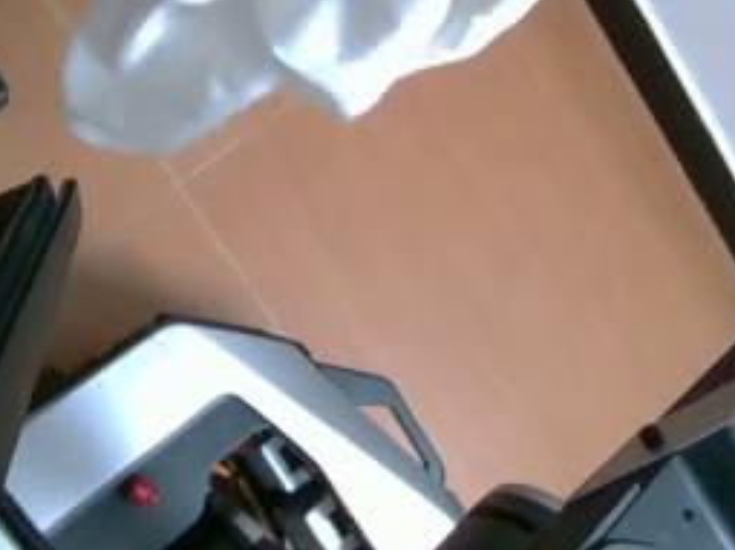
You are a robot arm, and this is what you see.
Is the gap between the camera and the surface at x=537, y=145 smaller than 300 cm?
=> Yes.
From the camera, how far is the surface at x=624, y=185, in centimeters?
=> Around 167.1 cm.
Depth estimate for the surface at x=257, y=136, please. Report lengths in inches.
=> The camera is 51.2 in from the surface at x=257, y=136.
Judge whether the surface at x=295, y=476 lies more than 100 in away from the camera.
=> No.
